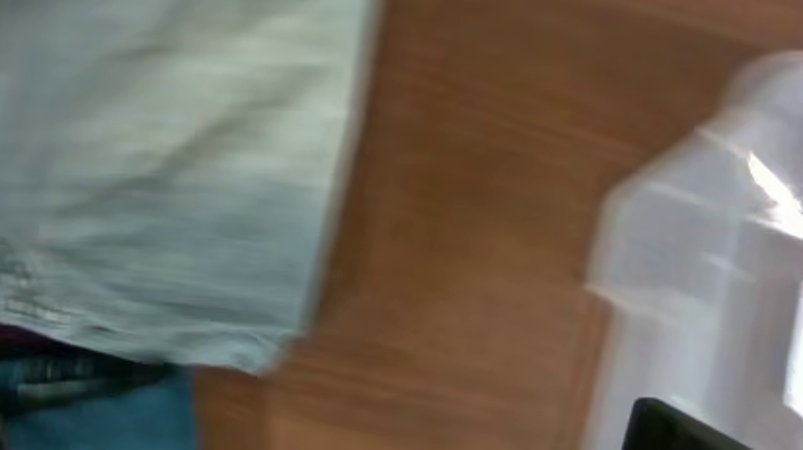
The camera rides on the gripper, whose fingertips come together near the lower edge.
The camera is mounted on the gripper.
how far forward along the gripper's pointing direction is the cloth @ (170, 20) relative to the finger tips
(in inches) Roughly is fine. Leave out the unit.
10

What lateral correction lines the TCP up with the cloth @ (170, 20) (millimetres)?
left by 76

